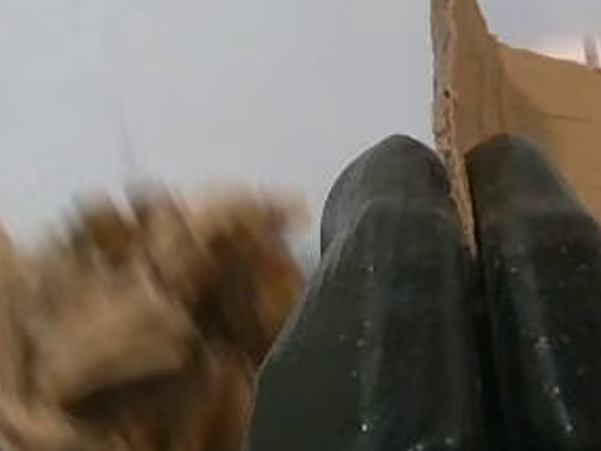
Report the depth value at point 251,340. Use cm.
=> about 17.3 cm
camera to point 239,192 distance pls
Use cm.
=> about 27.2 cm
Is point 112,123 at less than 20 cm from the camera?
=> no
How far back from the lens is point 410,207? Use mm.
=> about 73 mm
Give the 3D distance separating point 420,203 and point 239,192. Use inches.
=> about 7.9 in
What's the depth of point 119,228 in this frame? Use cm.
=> about 20.7 cm
